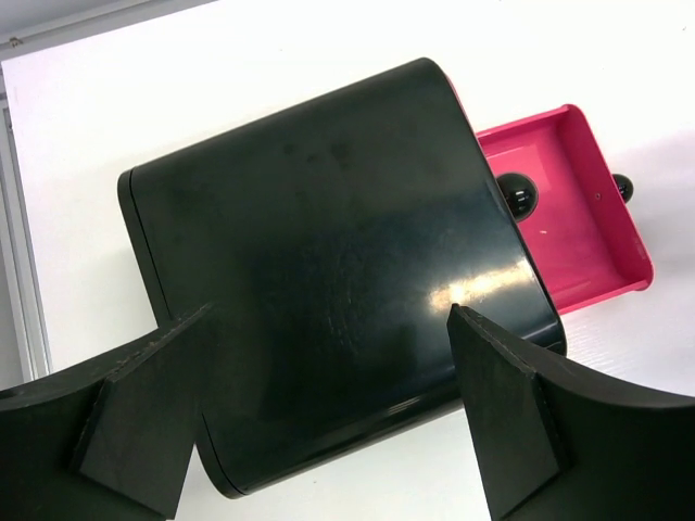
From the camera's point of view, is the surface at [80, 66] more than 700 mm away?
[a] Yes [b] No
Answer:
b
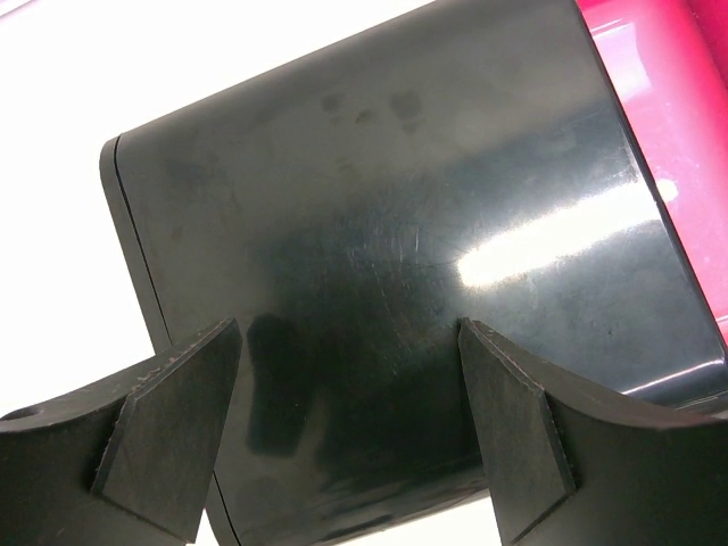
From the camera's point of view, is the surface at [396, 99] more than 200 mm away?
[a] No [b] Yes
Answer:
a
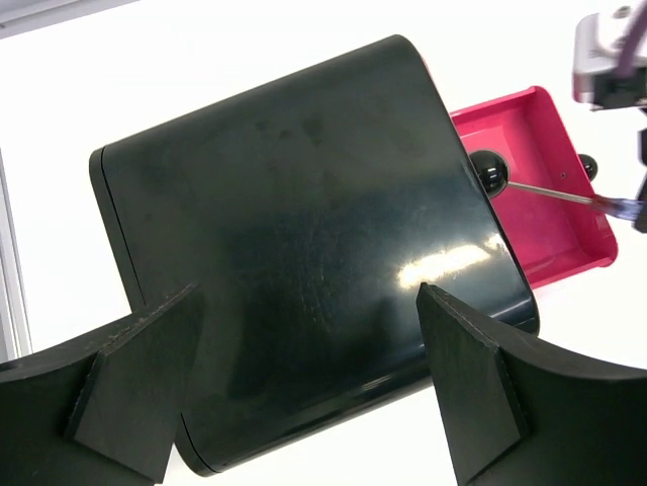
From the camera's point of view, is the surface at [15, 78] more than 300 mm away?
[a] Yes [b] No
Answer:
a
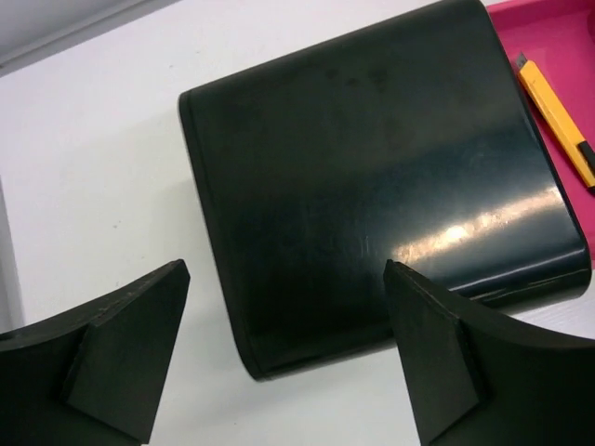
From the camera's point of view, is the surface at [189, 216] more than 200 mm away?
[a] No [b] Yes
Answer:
b
